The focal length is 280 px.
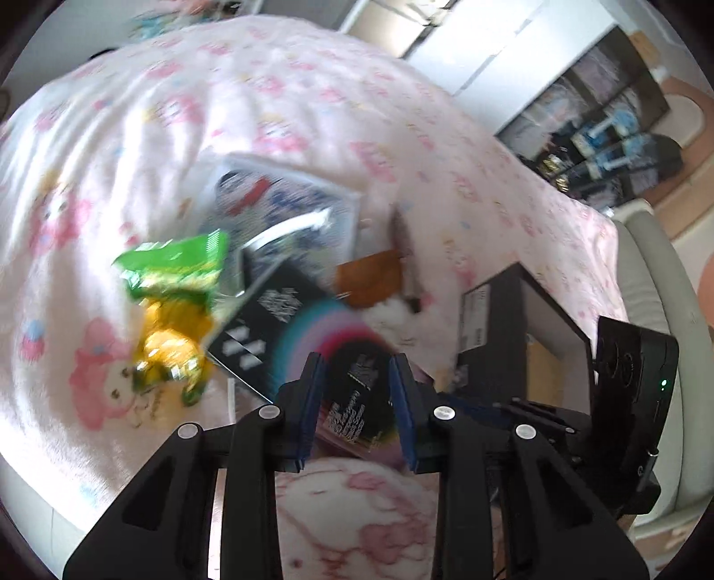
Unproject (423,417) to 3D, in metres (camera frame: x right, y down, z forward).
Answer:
(0.020, 0.036, 0.073)

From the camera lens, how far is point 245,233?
23.0 centimetres

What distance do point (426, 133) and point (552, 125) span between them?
61.73 inches

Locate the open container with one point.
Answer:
(527,330)

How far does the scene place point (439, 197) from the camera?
1.403 feet

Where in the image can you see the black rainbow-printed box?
[308,330]

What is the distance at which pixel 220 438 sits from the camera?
0.067 meters

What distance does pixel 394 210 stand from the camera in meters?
0.350

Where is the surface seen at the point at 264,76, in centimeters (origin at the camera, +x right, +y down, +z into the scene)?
(-15.7, -37.6, 34.6)

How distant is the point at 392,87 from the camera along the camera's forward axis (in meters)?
0.581

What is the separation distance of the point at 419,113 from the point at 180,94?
55.0 centimetres

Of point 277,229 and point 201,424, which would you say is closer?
point 201,424

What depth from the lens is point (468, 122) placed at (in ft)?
2.482

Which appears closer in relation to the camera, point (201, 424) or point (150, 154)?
point (201, 424)

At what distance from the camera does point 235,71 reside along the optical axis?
317mm

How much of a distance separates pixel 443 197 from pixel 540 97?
5.539 ft

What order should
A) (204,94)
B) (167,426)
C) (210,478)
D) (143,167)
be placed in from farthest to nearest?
1. (204,94)
2. (143,167)
3. (167,426)
4. (210,478)

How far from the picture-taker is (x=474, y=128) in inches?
30.07

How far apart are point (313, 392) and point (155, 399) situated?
0.486ft
